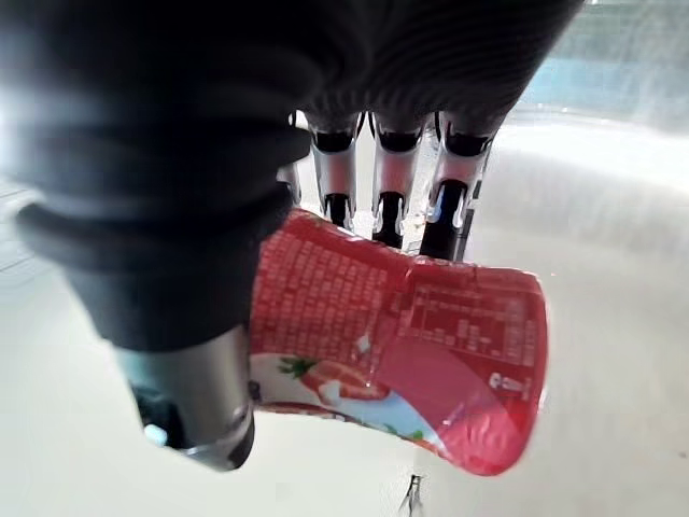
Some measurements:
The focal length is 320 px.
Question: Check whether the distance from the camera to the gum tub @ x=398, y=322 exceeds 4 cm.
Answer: Yes

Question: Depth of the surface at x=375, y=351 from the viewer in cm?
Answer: 8.9

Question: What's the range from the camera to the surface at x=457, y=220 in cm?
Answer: 14.4

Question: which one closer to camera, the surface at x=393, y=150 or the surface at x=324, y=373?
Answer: surface at x=324, y=373

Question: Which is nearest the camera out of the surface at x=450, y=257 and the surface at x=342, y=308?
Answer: surface at x=342, y=308

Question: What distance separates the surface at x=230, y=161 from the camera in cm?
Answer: 5.1

